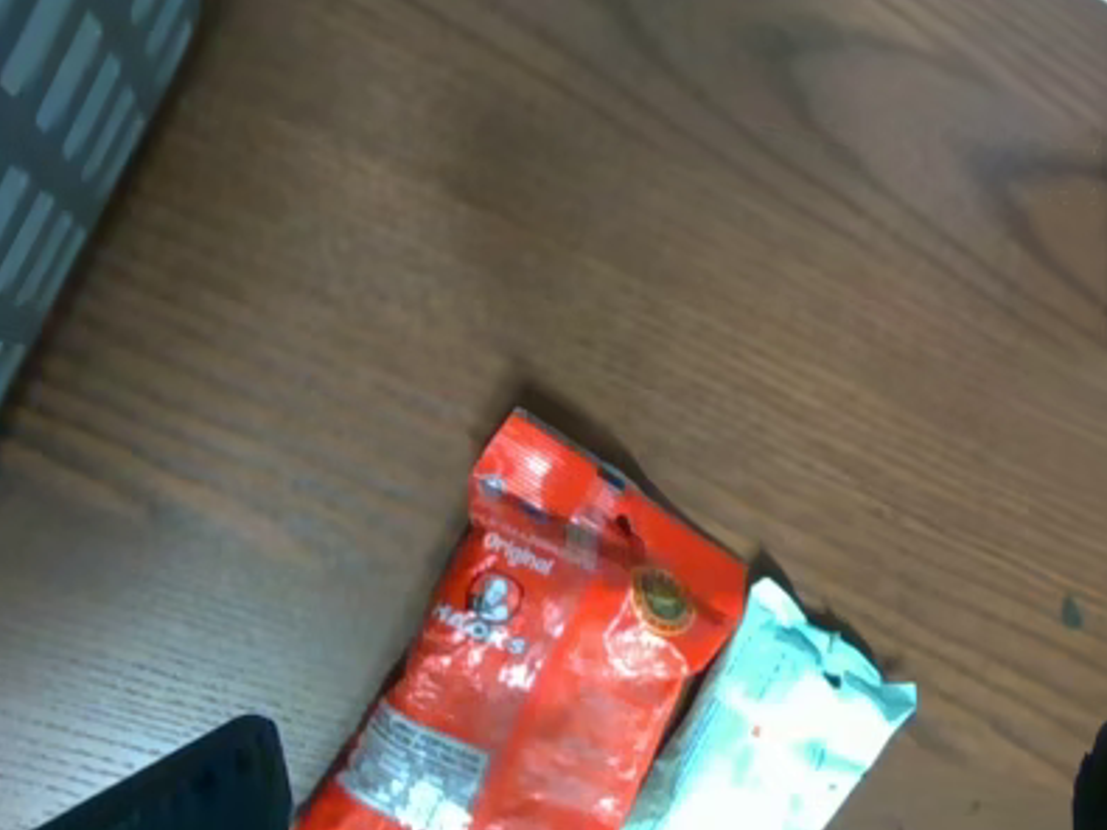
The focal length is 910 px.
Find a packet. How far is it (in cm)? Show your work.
Position in the image: (475, 806)
Opposite edges: (417, 639), (651, 755)
Size in the image = √((651 - 417)² + (755 - 639)²) = 261 px
Physical size ≈ 9.0 cm
Depth = focal length · physical size / size in the image = 910 · 9.0 / 261 = 31.4 cm
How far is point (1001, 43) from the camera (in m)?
0.404
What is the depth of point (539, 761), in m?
0.305
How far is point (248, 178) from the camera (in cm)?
30.9
